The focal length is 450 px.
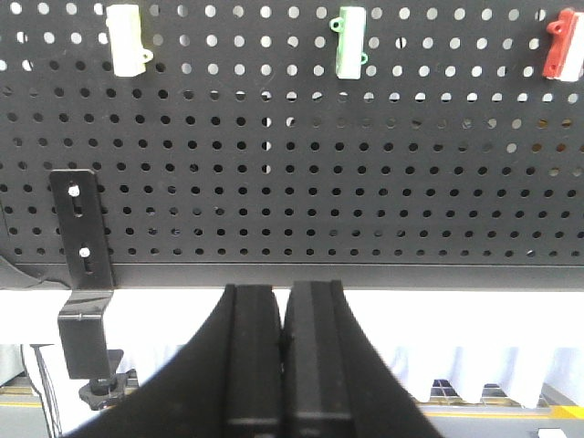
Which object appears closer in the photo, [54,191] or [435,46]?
[435,46]

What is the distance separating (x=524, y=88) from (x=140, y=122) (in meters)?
0.240

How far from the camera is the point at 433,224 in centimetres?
31.6

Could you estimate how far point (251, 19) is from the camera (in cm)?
26.3

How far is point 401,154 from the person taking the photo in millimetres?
296

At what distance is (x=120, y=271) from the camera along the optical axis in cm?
33.1

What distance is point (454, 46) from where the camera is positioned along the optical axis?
0.270 meters

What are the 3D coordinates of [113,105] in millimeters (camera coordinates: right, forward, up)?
(-105, 282, 58)

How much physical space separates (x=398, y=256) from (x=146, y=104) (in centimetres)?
20.2

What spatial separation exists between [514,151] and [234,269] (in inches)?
8.13

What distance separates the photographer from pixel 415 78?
0.909 ft

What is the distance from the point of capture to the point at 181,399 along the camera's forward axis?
2.65 inches

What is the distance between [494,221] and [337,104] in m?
0.140

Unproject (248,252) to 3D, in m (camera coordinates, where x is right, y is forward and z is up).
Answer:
(-0.024, 0.326, -0.039)

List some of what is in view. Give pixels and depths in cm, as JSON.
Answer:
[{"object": "clamp bracket", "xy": [81, 273], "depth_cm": 32.6}]

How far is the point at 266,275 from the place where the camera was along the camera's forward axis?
0.332 m

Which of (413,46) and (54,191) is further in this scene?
(54,191)

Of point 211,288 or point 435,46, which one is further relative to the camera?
point 211,288
